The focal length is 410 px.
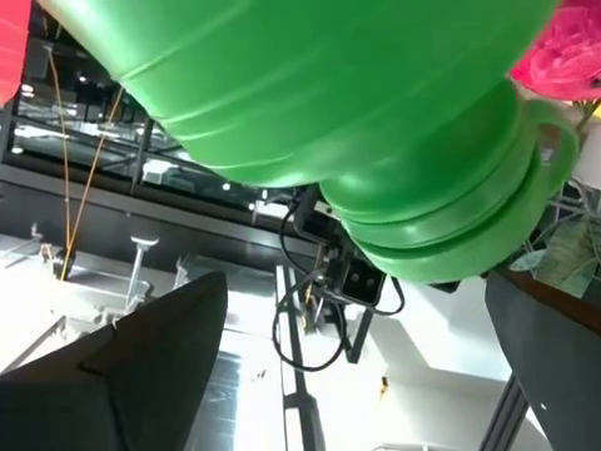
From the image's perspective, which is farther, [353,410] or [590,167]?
[353,410]

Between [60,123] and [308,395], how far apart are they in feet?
12.24

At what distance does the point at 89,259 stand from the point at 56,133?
1347 millimetres

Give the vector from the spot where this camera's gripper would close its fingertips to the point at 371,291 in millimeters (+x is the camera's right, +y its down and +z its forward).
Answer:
(56, 49, 309)

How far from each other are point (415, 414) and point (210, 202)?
10.280 ft

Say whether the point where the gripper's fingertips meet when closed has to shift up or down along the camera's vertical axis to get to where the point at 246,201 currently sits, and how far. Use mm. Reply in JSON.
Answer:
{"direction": "up", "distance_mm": 303}

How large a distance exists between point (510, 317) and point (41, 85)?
5.11 m

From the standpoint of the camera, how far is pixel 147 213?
4.62 meters

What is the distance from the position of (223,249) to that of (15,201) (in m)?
2.16

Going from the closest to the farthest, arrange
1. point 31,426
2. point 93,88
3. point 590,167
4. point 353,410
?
point 31,426 → point 590,167 → point 353,410 → point 93,88

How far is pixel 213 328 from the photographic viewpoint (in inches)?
3.83

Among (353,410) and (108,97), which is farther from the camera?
(108,97)

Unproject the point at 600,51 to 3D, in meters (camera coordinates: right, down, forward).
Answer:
(0.087, -0.050, 0.110)

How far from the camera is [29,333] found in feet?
10.98

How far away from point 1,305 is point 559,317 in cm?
437.2

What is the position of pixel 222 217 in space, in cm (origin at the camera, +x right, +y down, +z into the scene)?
(-88.8, -9.5, 476.4)

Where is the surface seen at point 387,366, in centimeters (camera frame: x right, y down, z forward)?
(62.7, 100.8, 287.5)

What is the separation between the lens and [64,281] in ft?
12.41

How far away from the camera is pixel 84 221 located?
4483 mm

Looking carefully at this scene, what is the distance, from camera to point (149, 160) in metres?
4.51

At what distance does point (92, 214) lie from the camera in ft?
14.75

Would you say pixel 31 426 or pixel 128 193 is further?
pixel 128 193

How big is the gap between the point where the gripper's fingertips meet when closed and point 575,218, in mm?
492

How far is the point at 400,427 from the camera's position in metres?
2.59

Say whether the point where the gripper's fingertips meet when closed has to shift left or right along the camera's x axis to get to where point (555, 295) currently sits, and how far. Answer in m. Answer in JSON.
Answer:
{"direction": "right", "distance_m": 0.036}

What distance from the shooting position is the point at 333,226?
38.3cm

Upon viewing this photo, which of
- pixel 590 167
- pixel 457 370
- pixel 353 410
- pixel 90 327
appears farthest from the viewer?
pixel 90 327
